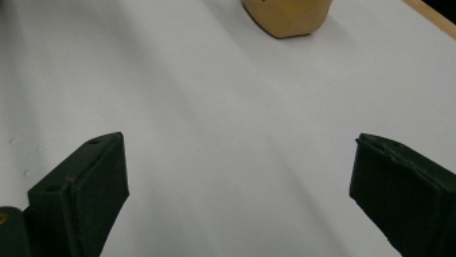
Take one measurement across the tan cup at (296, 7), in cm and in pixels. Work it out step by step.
Physical size ~ 7.2 cm
Opposite edges: (245, 7), (328, 7)
Size in pixels = 328 - 245 = 83 px
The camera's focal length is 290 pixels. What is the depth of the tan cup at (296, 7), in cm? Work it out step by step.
Distance from the camera = focal length * physical size / size in pixels = 290 * 7.2 / 83 = 25.2 cm
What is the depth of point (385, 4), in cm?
35.1
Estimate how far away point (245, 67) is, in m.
0.231
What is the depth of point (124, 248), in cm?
13.9
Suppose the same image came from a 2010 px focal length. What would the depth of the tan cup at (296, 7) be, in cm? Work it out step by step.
Distance from the camera = focal length * physical size / size in pixels = 2010 * 7.2 / 83 = 174.4 cm
